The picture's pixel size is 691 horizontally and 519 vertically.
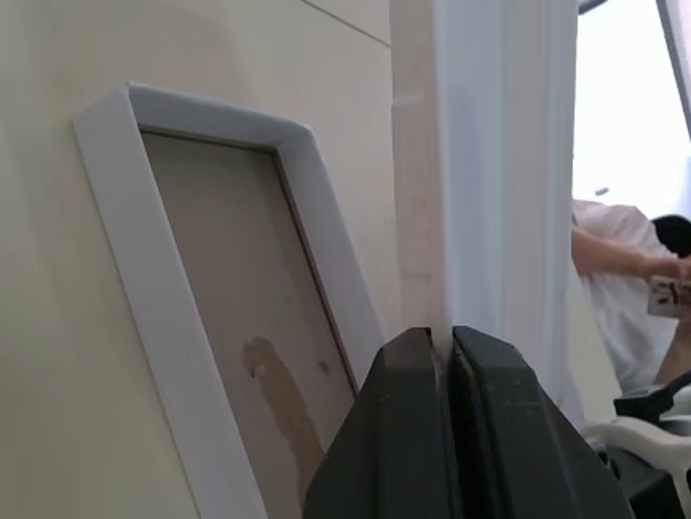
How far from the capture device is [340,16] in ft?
1.302

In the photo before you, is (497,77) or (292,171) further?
(292,171)

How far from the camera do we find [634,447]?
214mm

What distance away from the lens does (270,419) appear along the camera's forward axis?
216 mm

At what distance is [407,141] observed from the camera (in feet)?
0.334

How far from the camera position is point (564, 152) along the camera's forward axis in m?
0.139

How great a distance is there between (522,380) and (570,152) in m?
0.081

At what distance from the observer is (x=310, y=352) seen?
0.825ft

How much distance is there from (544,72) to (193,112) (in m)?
0.126

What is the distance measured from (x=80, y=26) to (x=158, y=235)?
0.269 feet

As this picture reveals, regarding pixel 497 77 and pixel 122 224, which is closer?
pixel 497 77

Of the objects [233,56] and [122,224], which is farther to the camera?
[233,56]

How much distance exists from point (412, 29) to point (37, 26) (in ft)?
0.498

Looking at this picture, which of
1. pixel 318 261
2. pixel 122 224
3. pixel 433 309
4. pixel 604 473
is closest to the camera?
pixel 604 473

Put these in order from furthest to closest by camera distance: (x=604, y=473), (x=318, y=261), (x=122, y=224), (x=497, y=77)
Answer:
1. (x=318, y=261)
2. (x=122, y=224)
3. (x=497, y=77)
4. (x=604, y=473)

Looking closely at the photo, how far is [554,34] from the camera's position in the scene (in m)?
0.136

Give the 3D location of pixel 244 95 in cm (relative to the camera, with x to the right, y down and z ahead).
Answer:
(-4.3, -7.1, 27.9)

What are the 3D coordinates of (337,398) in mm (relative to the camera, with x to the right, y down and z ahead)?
(-3, 57, 253)

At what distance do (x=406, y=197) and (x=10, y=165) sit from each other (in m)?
0.126

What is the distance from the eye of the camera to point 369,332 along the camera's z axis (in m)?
0.265

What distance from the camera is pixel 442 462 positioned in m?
0.063

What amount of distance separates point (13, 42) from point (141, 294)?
84mm

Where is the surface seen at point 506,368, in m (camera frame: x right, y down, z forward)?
(0.020, 0.014, 0.077)
